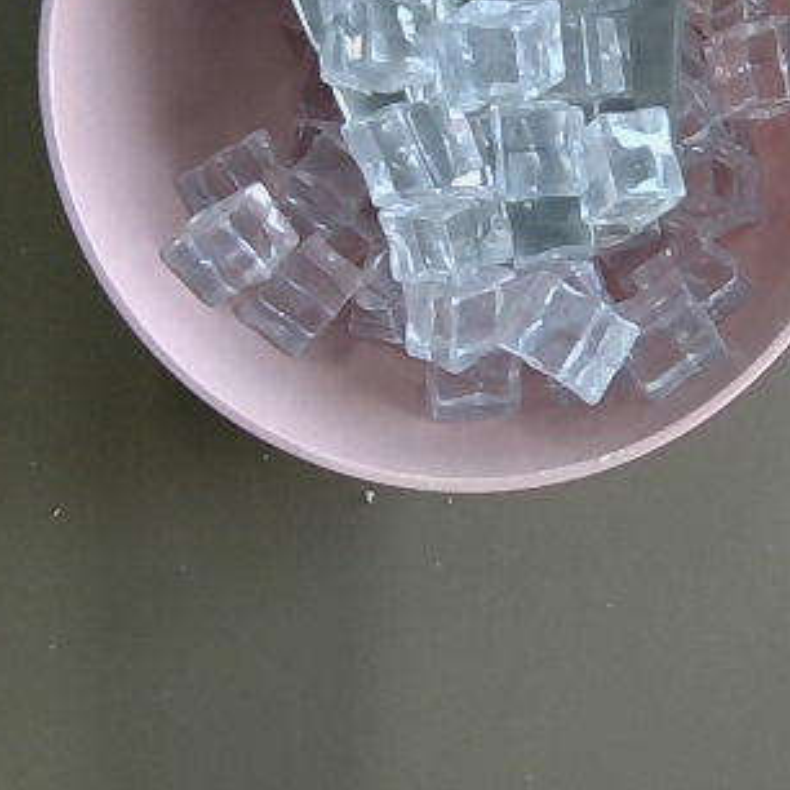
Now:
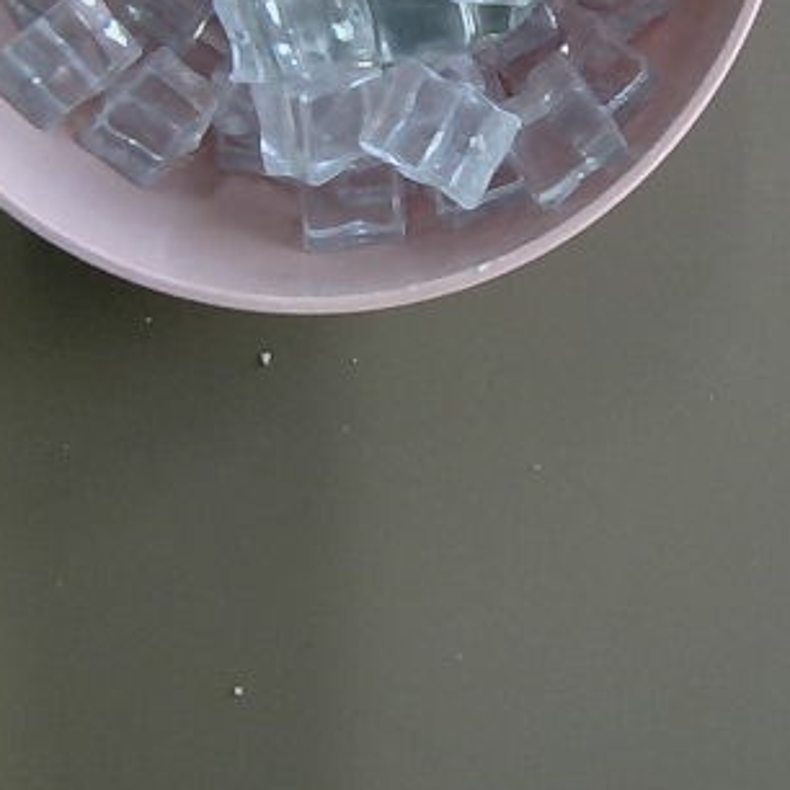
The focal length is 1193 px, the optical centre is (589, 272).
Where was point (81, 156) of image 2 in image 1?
[240, 328]
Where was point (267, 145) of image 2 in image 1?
[412, 332]
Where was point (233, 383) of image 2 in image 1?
[338, 516]
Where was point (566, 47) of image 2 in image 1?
[670, 251]
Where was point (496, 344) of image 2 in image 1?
[578, 492]
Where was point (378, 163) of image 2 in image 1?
[508, 353]
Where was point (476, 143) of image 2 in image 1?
[601, 347]
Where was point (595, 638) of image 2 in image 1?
[653, 765]
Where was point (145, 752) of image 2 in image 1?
out of view
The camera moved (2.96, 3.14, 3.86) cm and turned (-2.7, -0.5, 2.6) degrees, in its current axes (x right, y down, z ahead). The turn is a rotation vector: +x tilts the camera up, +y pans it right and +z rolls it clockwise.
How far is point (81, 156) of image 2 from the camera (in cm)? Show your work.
In image 1: (240, 328)
Lens distortion: small
Without the rotation = (240, 328) rotated by (2.7, 0.5, -2.6) degrees = (253, 287)
Parallax in x = 253 − 81 = 172 px
Pixels from centre = 253 − 589 = -336 px
Depth = (focal length × move right − pixels from centre × move ahead) ÷ parallax = (1193 × 2.96 − (-336) × 3.86) ÷ 172 = (3531.28 − (-1296.96)) ÷ 172 = 4828.24 ÷ 172 = 28.1 cm
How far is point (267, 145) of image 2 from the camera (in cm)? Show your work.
In image 1: (412, 332)
Lens distortion: small
Without the rotation = (412, 332) rotated by (2.7, 0.5, -2.6) degrees = (424, 283)
Parallax in x = 424 − 267 = 157 px
Pixels from centre = 424 − 589 = -165 px
Depth = (focal length × move right − pixels from centre × move ahead) ÷ parallax = (1193 × 2.96 − (-165) × 3.86) ÷ 157 = (3531.28 − (-636.9)) ÷ 157 = 4168.18 ÷ 157 = 26.5 cm
